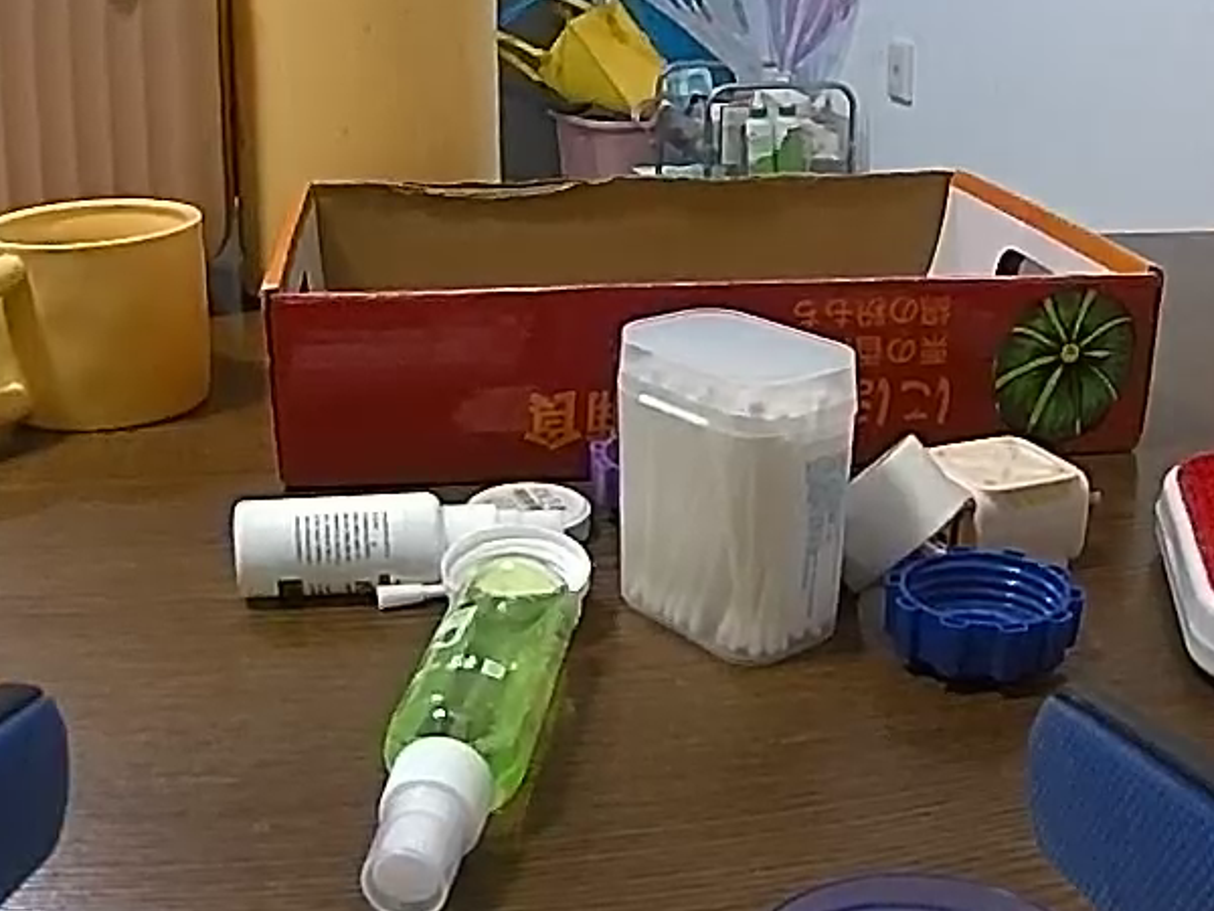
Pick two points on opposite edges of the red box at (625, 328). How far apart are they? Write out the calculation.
Real size ≈ 31.9 cm
Opposite edges: (268, 338), (1156, 315)
Size in the image = √((1156 - 268)² + (338 - 315)²) = 888 px
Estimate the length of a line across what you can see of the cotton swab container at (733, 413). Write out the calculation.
Real size ≈ 6.3 cm
Opposite edges: (618, 483), (844, 490)
Size in the image = √((844 - 618)² + (490 - 483)²) = 226 px
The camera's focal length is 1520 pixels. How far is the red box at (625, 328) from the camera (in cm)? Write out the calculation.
Distance from the camera = focal length · real size / size in the image = 1520 · 31.9 / 888 = 54.6 cm
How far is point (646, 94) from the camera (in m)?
2.79
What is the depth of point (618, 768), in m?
0.35
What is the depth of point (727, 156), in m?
2.29
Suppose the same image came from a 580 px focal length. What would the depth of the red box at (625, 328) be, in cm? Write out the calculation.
Distance from the camera = focal length · real size / size in the image = 580 · 31.9 / 888 = 20.8 cm
